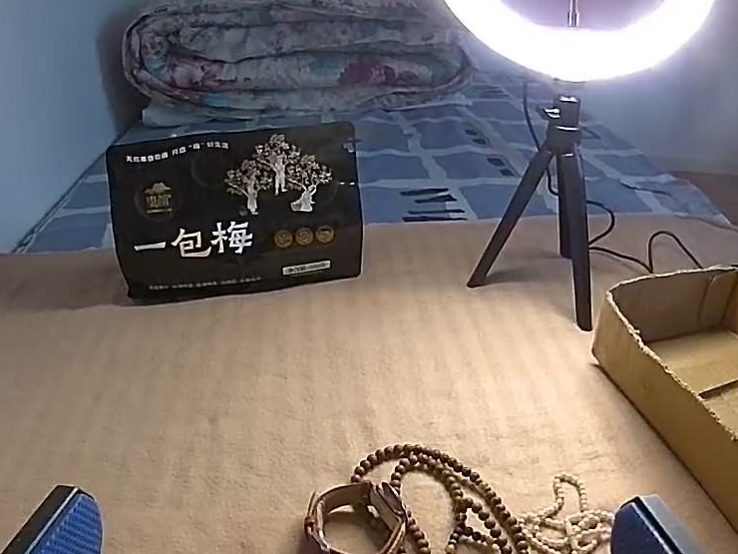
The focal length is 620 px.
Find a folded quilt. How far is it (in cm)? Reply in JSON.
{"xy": [289, 31], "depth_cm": 112.5}
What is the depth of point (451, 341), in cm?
51.2
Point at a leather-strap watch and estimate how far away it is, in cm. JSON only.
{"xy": [354, 535], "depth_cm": 35.0}
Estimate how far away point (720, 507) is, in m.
0.333
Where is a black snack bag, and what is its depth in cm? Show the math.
Position in the image: (239, 211)
Opposite edges: (110, 224), (360, 199)
Size in the image = √((360 - 110)² + (224 - 199)²) = 251 px
Physical size ≈ 23.8 cm
Distance = focal length · physical size / size in the image = 620 · 23.8 / 251 = 58.8 cm
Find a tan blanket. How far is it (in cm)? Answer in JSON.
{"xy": [150, 410], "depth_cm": 44.8}
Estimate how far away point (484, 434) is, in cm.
41.8
